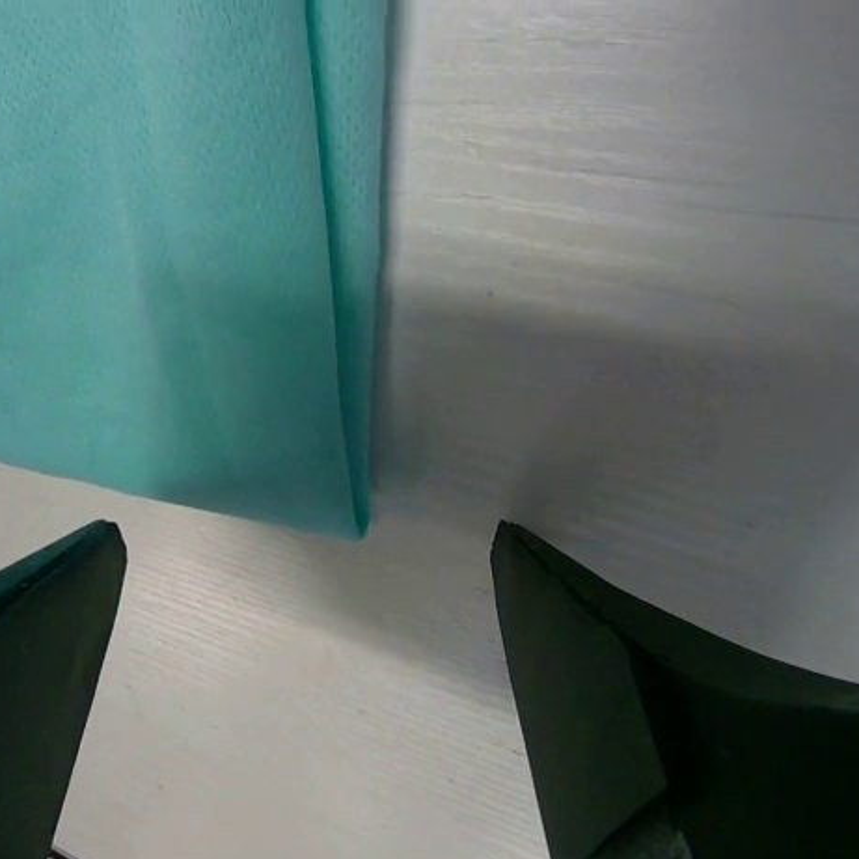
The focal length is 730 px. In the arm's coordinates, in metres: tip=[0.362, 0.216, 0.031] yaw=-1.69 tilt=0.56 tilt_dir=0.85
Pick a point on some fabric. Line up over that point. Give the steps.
Fabric: pixel (62, 237)
Spot straight below the gripper: (324, 520)
Offset right in the image ~ -0.055 m
Offset up in the image ~ 0.054 m
Image right, in the arm's axes = (cos(yaw), sin(yaw)) = (cos(-1.69), sin(-1.69)) = (-0.119, -0.993)
Image up, in the arm's axes = (-sin(yaw), cos(yaw)) = (0.993, -0.119)
Move = offset right * image right + offset up * image up = -0.055 * (-0.119, -0.993) + 0.054 * (0.993, -0.119) = (0.060, 0.048) m
New position = tip + move = (0.362, 0.216) + (0.060, 0.048) = (0.422, 0.264) m
Distance to move = sqrt(0.060**2 + 0.048**2) = 0.077 m
Already lined up (within 0.02 m)? 0.077 >= 0.02, so no
